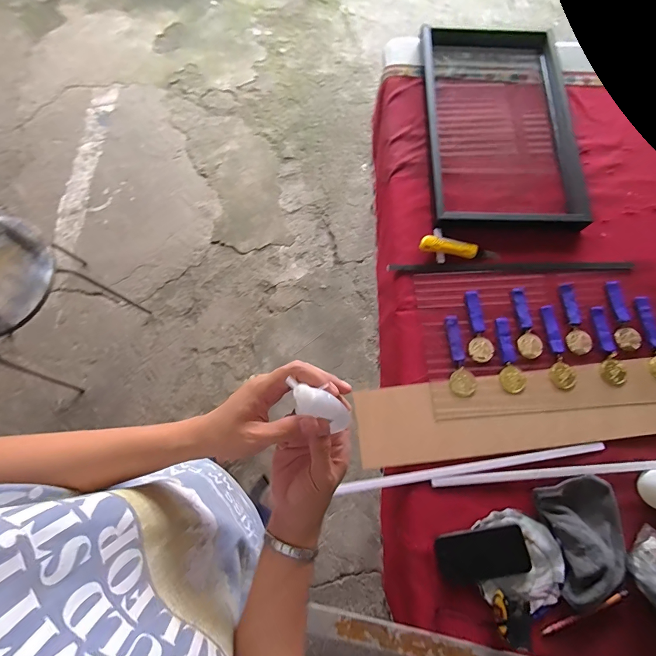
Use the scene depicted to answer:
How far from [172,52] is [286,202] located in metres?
1.127

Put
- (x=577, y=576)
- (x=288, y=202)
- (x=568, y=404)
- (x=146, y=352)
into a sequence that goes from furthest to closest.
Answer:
(x=288, y=202) > (x=146, y=352) > (x=568, y=404) > (x=577, y=576)

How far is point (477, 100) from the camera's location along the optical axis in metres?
0.933

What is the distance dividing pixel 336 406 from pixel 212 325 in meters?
1.232

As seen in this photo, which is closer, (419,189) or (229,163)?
(419,189)

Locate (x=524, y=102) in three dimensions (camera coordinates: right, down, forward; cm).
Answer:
(51.0, -58.4, 93.2)

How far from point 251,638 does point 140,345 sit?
133.0 cm

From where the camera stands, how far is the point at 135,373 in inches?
56.17

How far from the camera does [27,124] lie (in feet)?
5.710

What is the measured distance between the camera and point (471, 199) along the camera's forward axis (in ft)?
2.753

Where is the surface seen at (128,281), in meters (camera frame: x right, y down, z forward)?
(-0.848, -0.197, 1.531)

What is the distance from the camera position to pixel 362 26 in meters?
2.024

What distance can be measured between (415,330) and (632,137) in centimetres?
74.1

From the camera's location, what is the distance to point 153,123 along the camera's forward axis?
1763 mm

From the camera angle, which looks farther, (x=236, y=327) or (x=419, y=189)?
(x=236, y=327)

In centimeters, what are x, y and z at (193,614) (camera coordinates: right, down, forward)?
(-12.4, 26.5, 33.3)

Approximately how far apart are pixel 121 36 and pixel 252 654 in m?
2.781

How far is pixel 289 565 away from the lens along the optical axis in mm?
358

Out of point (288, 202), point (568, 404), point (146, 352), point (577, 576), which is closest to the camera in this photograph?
point (577, 576)

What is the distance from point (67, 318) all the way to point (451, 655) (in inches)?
64.84

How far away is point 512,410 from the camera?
0.692 metres

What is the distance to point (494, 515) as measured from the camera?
645 mm

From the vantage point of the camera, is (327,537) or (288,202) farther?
(288,202)
